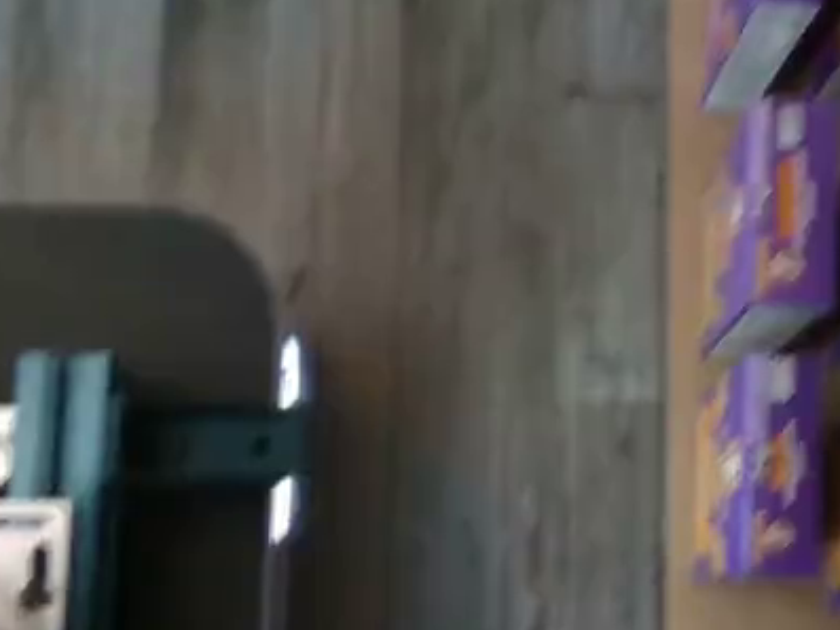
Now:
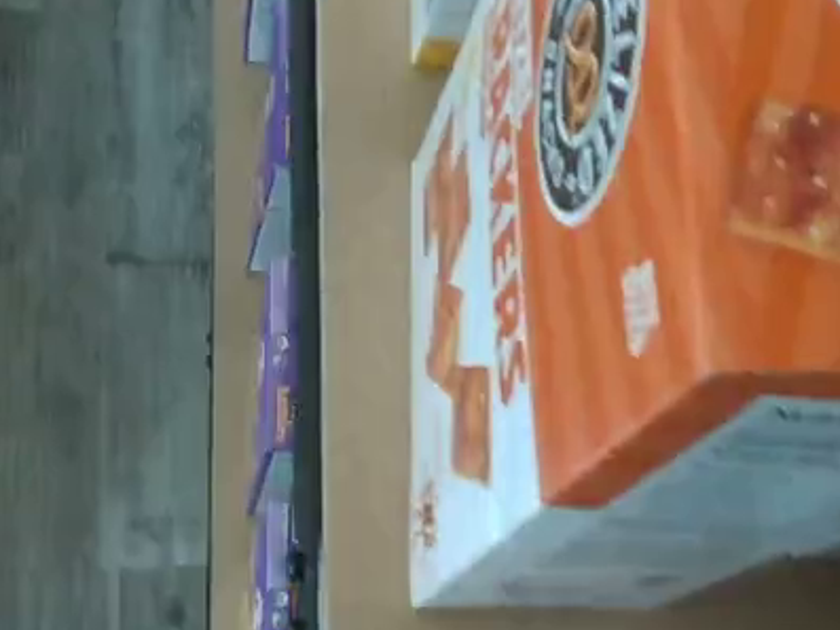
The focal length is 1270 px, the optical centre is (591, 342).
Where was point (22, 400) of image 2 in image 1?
[489, 234]
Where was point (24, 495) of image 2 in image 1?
[493, 326]
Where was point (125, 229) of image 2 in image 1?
[580, 64]
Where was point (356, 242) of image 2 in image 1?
out of view
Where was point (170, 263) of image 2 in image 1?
[620, 98]
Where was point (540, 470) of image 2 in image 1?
out of view
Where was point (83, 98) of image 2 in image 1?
out of view
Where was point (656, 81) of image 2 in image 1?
out of view
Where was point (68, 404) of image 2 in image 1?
[530, 240]
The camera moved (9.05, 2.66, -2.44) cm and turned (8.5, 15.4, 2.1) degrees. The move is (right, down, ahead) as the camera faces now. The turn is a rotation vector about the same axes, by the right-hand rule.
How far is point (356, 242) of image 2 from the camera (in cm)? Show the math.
Match in image 1: out of view, so can't triangulate
Depth ≈ 38.7 cm
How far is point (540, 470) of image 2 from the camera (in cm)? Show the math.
Match in image 1: out of view, so can't triangulate
Depth ≈ 23.8 cm
